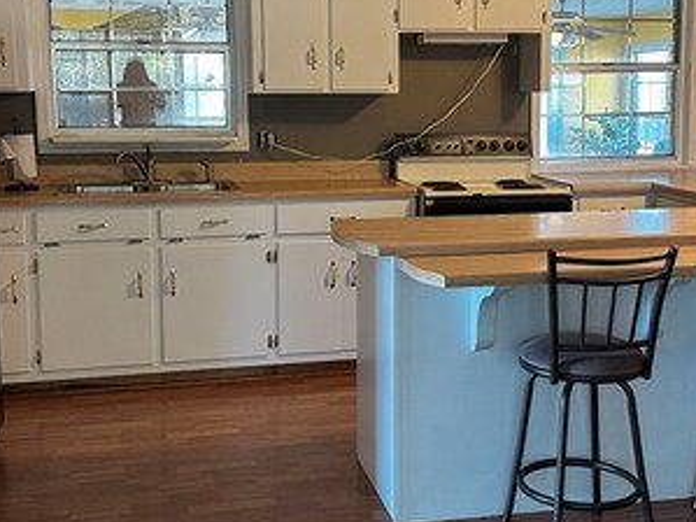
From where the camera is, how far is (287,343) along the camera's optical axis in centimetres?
468

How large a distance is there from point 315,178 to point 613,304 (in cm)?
244

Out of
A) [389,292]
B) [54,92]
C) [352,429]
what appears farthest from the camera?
[54,92]

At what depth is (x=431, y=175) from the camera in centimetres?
501

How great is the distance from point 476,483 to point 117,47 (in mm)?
2824

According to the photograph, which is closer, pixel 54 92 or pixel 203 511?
pixel 203 511

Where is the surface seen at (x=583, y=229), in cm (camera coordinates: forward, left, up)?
(315, -73, 10)

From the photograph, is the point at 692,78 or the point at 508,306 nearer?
the point at 508,306

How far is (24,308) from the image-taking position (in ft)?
14.5

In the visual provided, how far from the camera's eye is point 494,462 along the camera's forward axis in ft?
10.3

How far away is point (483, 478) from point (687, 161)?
114 inches

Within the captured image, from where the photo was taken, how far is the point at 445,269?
2696mm

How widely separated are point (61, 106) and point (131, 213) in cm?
78

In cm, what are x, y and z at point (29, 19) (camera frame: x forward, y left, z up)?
(448, 138, 105)

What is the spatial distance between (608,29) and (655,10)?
279 mm

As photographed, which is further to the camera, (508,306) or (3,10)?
(3,10)

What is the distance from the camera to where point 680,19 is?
5298mm

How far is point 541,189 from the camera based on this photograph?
4665 millimetres

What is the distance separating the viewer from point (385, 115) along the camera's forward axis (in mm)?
5118

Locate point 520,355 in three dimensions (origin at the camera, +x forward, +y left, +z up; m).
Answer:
(3.02, -0.51, -0.28)

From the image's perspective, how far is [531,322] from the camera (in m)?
3.10

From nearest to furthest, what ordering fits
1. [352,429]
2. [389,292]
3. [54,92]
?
[389,292] → [352,429] → [54,92]

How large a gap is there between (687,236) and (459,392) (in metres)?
0.83
